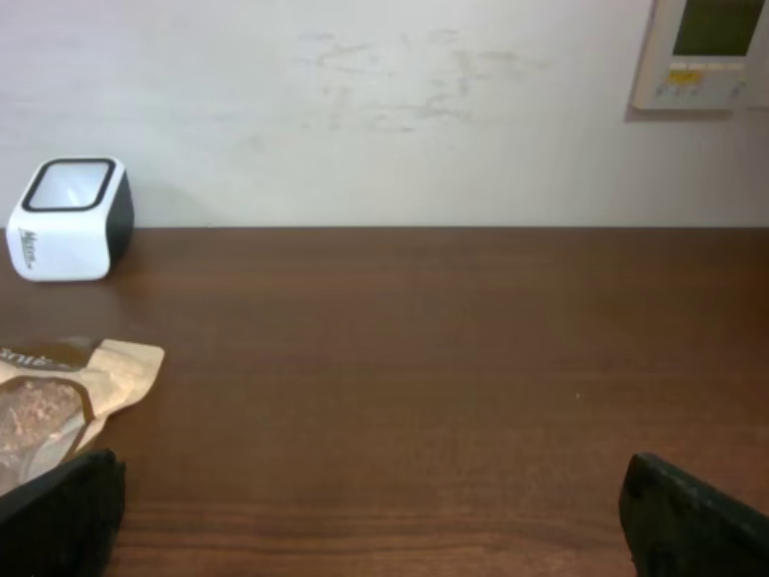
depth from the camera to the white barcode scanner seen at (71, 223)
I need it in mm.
481
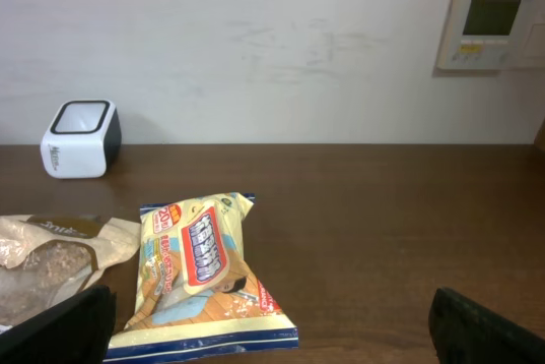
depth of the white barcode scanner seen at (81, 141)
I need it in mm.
480
